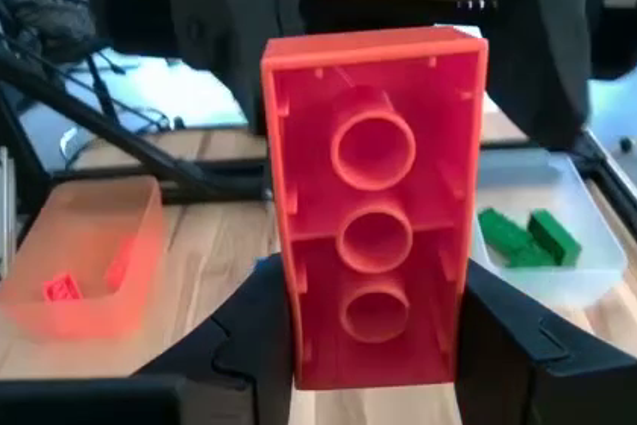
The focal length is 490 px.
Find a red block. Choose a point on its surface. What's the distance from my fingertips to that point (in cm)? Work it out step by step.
Where the fingertips would meet: at (364, 275), depth: about 10.9 cm
Red block: at (373, 93), depth: about 7.7 cm
Ahead = object depth - fingertip depth = 7.7 - 10.9 = -3.2 cm
Right of the fingertips: about -0.2 cm
Down from the fingertips: about -3.4 cm
Total distance = sqrt(ahead^2 + right^2 + down^2) = sqrt((-3.2)^2 + (-0.2)^2 + (-3.4)^2) = 4.7 cm
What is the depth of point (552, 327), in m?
0.071
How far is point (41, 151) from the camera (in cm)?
62.0
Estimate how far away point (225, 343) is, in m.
0.067
